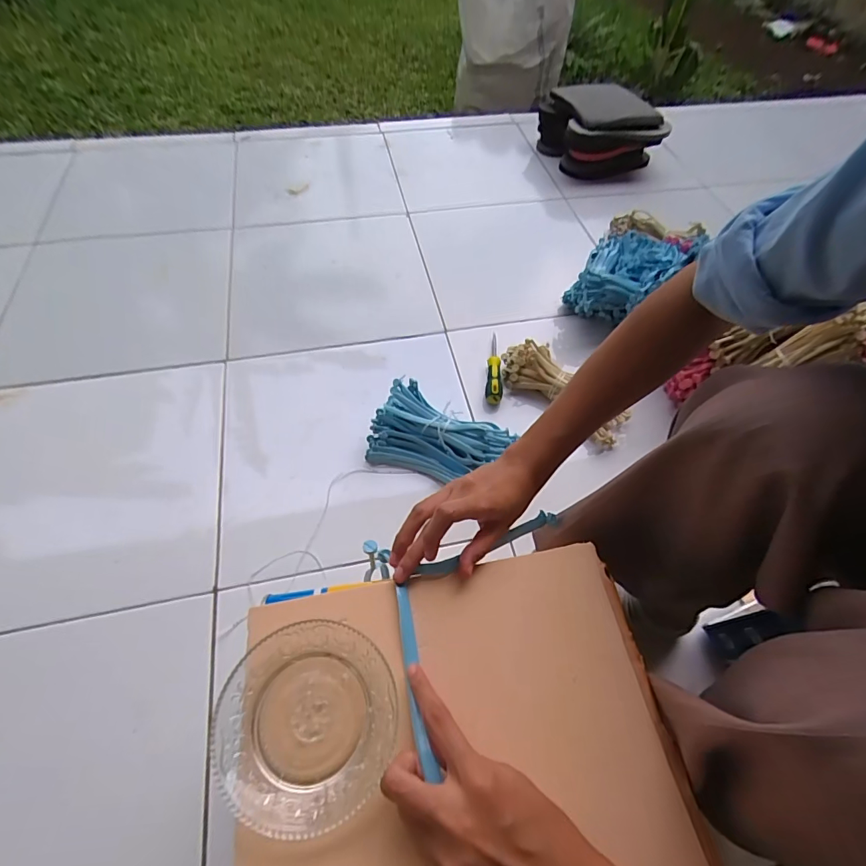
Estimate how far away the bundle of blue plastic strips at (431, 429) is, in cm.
67.8
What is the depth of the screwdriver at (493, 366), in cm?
78.0
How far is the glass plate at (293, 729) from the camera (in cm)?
29.2
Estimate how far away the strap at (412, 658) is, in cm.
35.8
